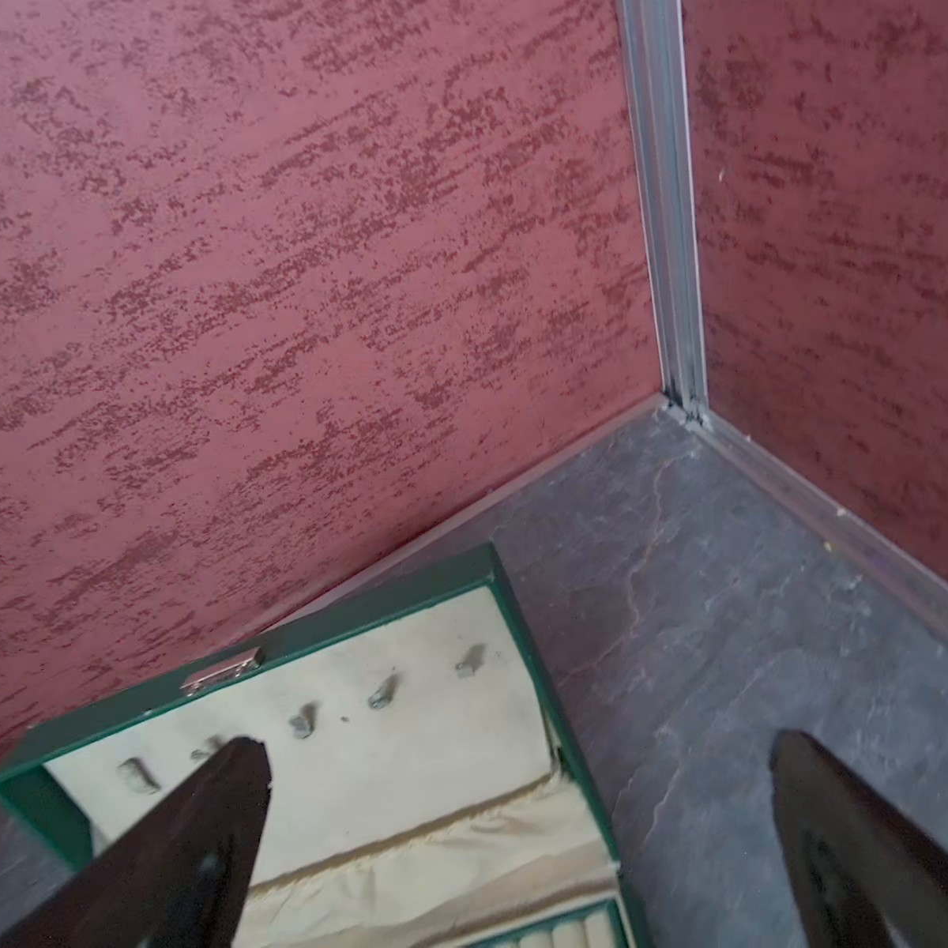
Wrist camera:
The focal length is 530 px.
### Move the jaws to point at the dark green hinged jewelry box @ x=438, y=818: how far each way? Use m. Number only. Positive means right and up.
[-0.037, -0.175]

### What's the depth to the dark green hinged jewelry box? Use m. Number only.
0.262

